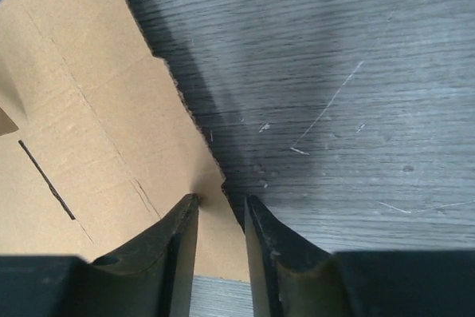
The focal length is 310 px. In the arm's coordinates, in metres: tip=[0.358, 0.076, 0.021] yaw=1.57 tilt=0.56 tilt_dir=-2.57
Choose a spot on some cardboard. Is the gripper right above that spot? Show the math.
Cardboard: at (107, 148)
Spot straight below the gripper: (223, 191)
Offset right in the picture ≈ -0.065 m
Offset up in the picture ≈ 0.015 m
Picture right, in the arm's axes = (cos(yaw), sin(yaw)) = (cos(1.57), sin(1.57)) = (0.001, 1.000)
Picture up, in the arm's axes = (-sin(yaw), cos(yaw)) = (-1.000, 0.001)
Move = offset right * picture right + offset up * picture up = -0.065 * (0.001, 1.000) + 0.015 * (-1.000, 0.001) = (-0.015, -0.065) m
New position = tip + move = (0.358, 0.076) + (-0.015, -0.065) = (0.343, 0.011) m
Distance to move = sqrt((-0.015)^2 + (-0.065)^2) = 0.067 m
Lined up (within 0.02 m)? 0.067 >= 0.02, so no
